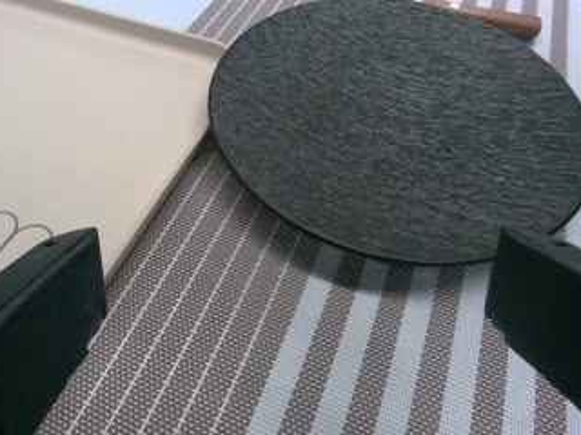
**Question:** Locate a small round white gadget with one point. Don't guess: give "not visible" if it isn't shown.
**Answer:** not visible

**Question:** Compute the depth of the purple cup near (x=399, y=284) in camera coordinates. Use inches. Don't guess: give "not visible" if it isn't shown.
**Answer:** not visible

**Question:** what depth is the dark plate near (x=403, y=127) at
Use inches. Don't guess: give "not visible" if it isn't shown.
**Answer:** 9

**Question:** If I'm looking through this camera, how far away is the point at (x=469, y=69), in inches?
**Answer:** 10

